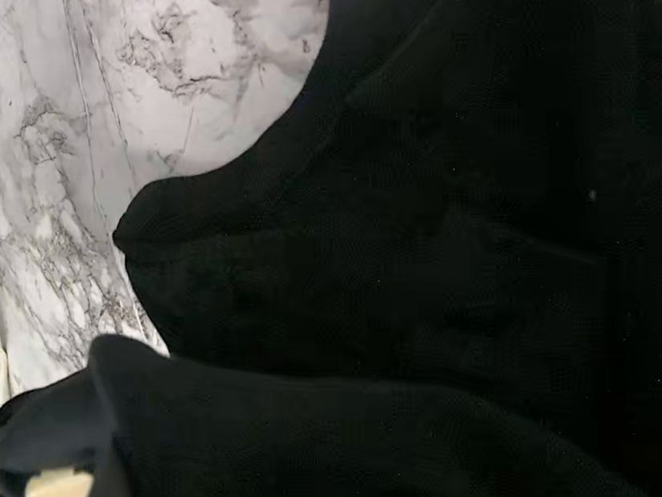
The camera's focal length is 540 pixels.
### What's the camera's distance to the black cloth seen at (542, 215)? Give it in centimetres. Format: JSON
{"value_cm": 14.6}

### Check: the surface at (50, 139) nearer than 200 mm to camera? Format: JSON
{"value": false}

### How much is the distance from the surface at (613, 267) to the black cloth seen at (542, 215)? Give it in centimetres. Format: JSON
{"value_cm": 1.6}

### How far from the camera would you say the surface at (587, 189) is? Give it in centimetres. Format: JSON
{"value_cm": 13.8}

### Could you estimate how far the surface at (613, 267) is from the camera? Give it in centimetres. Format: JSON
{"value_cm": 14.1}

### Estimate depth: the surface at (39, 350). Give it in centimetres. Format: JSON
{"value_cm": 47.0}

